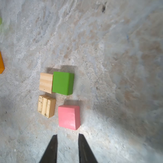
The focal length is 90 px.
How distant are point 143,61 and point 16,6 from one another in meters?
0.279

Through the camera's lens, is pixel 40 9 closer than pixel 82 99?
No

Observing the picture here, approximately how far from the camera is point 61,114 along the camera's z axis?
13.2 centimetres

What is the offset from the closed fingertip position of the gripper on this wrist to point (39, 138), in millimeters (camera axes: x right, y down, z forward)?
(-72, 56, 85)

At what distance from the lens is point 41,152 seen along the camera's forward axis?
0.173 m

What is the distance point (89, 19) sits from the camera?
131mm

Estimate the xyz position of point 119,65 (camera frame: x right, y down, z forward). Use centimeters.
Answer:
(4.2, -1.6, 11.5)

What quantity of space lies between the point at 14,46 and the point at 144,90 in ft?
0.897

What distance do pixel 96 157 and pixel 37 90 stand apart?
0.150m

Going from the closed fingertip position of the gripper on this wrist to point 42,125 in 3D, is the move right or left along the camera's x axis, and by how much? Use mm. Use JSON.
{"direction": "left", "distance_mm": 63}

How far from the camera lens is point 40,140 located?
0.174 meters

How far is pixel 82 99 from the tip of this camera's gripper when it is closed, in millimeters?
57

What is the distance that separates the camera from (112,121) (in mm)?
117

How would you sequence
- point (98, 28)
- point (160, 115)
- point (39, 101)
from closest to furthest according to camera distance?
1. point (160, 115)
2. point (98, 28)
3. point (39, 101)

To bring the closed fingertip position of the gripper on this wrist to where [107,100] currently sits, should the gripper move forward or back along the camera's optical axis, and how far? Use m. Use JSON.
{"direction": "forward", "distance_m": 0.031}

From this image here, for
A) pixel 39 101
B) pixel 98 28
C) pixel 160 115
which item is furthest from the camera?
pixel 39 101

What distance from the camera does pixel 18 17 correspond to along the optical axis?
204mm

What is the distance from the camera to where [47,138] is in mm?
165

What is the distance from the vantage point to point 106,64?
0.121 m

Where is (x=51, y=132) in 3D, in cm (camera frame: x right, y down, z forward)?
(-5.7, 9.0, 16.0)

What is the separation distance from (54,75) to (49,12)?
108 millimetres

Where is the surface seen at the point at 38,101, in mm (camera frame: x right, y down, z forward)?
(-91, 39, 177)

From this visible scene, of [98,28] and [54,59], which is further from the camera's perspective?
[54,59]

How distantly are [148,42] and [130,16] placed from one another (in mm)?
34

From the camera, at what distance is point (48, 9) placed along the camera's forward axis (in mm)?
164

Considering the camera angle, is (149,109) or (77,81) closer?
(149,109)

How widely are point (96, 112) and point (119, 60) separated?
2.59 inches
